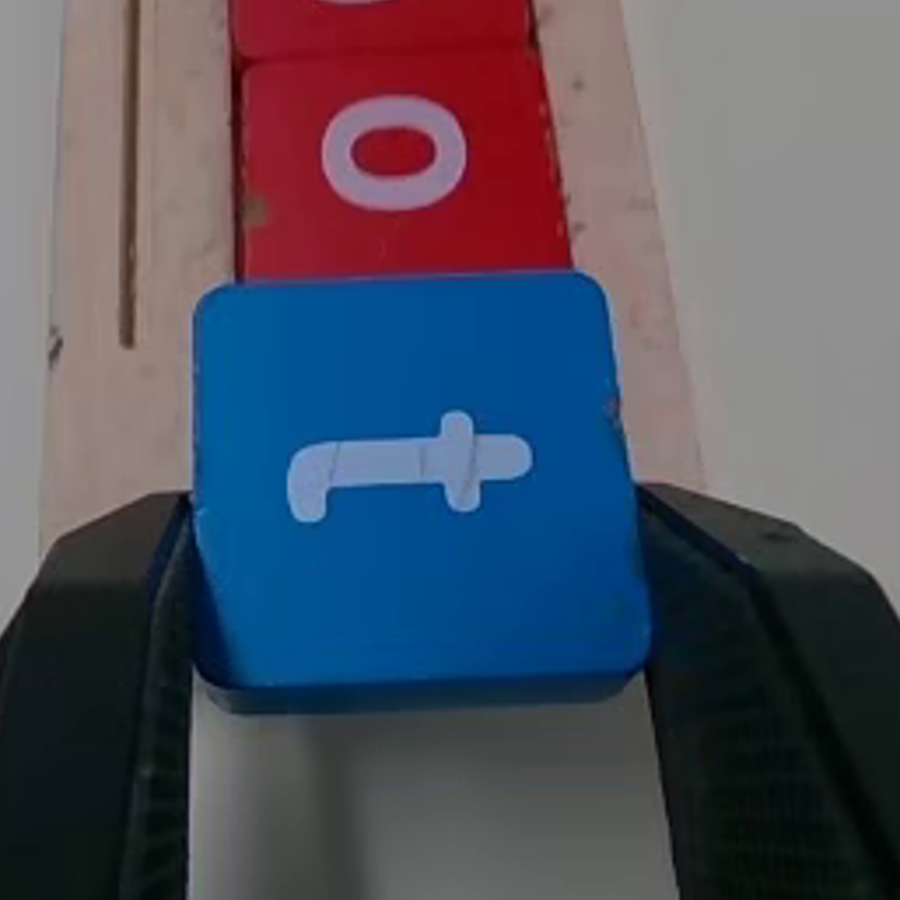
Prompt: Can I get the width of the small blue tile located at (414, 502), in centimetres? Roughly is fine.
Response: 3 cm

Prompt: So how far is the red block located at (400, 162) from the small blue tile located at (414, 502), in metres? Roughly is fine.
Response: 0.04 m

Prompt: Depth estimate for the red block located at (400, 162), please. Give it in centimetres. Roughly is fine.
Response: 13 cm

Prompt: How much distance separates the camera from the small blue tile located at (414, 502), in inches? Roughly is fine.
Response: 4 in

